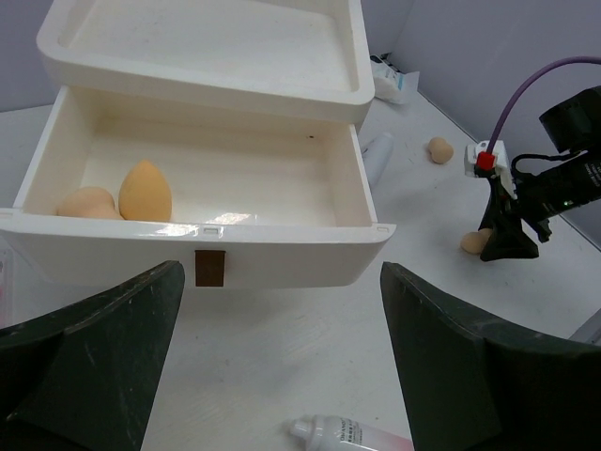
is the camera less than 20 cm away from the drawer at (236, 169)
1: Yes
2: No
2
the spot at (266, 313) or the spot at (264, 248) nearer to camera
1: the spot at (264, 248)
2: the spot at (266, 313)
1
Along the viewing direction, how far away is the spot at (70, 187)?
1: 52 cm
2: 90 cm
3: 30 cm
4: 17 cm
3
Estimate the camera's range to the spot at (359, 273).
1: 31 cm
2: 8 cm
3: 16 cm
1
Calculate the distance from the drawer at (236, 169) to the spot at (70, 187).
1: 14 cm
2: 8 cm
3: 24 cm
4: 5 cm
1
What's the camera's distance to the spot at (151, 60)?
1: 31 cm
2: 47 cm
1
Is it the spot at (317, 162) or the spot at (471, 43) that's farther from the camera?
1: the spot at (471, 43)
2: the spot at (317, 162)
1
